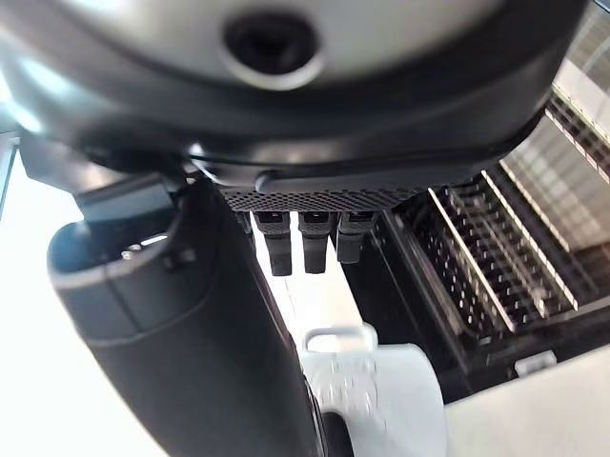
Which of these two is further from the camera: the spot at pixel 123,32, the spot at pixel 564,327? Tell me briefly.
It's the spot at pixel 564,327.

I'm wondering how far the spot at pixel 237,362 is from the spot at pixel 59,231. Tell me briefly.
approx 4.3 cm

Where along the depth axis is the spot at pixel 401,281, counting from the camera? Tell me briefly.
Its depth is about 43.2 cm.

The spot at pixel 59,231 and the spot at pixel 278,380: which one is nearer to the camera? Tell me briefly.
The spot at pixel 59,231 is closer to the camera.

